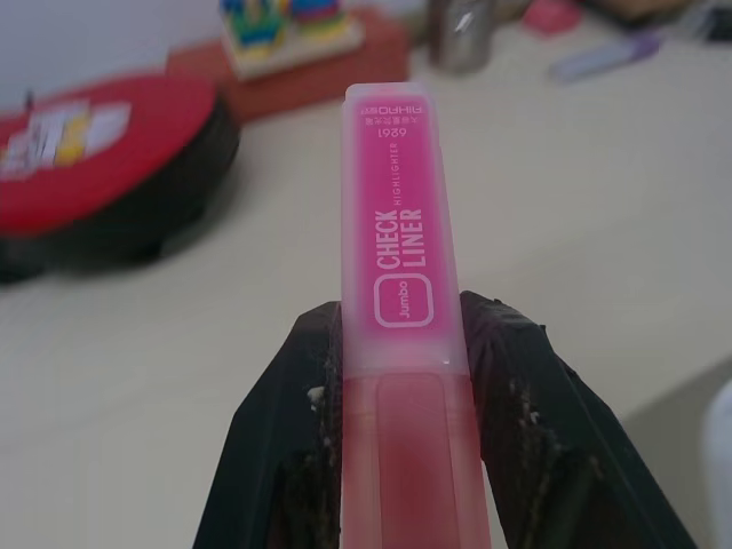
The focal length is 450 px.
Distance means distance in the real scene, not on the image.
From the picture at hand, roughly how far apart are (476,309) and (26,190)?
315 millimetres

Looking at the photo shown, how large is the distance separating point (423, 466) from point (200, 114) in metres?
0.309

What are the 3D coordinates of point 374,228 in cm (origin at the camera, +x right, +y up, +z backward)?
(0.2, 1.1, -10.5)

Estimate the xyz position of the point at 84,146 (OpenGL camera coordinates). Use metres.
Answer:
(-0.199, 0.093, -0.315)

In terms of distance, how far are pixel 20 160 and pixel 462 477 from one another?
368 millimetres

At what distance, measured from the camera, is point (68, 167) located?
29.9 centimetres

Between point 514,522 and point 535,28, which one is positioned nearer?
point 514,522

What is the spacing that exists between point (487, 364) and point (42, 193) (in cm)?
30.9

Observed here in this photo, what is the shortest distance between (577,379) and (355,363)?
41 millimetres

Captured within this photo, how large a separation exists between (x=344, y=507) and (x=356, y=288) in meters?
0.043

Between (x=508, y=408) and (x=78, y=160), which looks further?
(x=78, y=160)

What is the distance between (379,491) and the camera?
8.2 centimetres

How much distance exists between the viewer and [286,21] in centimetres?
42.0

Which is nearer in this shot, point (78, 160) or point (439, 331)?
point (439, 331)

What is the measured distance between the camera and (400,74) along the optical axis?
44.1 cm

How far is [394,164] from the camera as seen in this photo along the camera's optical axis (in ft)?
0.374

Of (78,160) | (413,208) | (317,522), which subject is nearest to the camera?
(317,522)

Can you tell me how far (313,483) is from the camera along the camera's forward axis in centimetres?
6.2

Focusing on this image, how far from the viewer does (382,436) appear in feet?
0.279

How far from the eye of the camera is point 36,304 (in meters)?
0.304

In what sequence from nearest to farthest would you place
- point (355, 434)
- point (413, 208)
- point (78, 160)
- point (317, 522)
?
point (317, 522) < point (355, 434) < point (413, 208) < point (78, 160)

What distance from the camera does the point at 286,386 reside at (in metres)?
0.071

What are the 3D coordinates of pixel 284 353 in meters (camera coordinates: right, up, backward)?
(-0.014, -0.014, -0.080)
